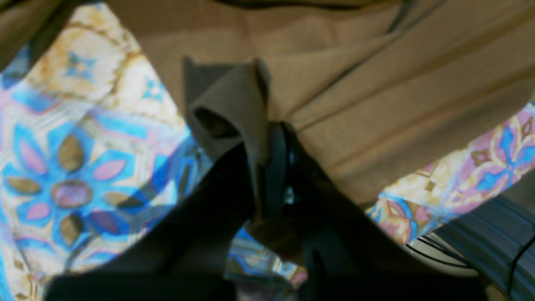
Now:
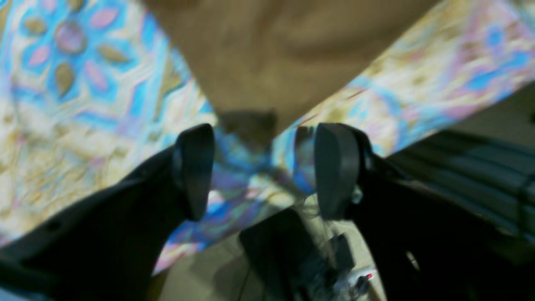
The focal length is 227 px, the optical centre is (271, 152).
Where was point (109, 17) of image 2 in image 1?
[116, 169]
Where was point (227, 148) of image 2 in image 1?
[243, 263]
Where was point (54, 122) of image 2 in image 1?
[65, 265]
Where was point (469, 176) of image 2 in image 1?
[464, 230]
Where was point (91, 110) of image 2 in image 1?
[103, 251]
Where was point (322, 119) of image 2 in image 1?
hidden
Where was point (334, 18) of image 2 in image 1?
[353, 146]
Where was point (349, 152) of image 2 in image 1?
moved
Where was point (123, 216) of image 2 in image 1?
on the gripper
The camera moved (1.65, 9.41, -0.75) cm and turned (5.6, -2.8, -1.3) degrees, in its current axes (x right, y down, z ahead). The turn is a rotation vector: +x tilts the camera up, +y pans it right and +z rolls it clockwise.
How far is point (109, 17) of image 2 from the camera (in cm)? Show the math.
Same point in image 1: (116, 169)
Lens distortion: small
Corrected for the turn = (116, 169) rotated by (-5.6, 2.8, 1.3) degrees = (130, 187)
Disparity in y = 187 - 17 = 170 px
Pixels from centre = 187 - 152 = 35 px
Depth = (focal length * move down - pixels from centre * move ahead) / disparity = (227 * 9.41 - 35 * (-0.75)) / 170 = (2136.07 - (-26.25)) / 170 = 2162.32 / 170 = 12.7 cm
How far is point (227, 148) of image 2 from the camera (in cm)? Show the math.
Same point in image 1: (243, 263)
Lens distortion: small
Corrected for the turn = (243, 263) rotated by (-5.6, 2.8, 1.3) degrees = (250, 291)
Disparity in y = 291 - 148 = 143 px
Pixels from centre = 291 - 152 = 139 px
Depth = (focal length * move down - pixels from centre * move ahead) / disparity = (227 * 9.41 - 139 * (-0.75)) / 143 = (2136.07 - (-104.25)) / 143 = 2240.32 / 143 = 15.7 cm
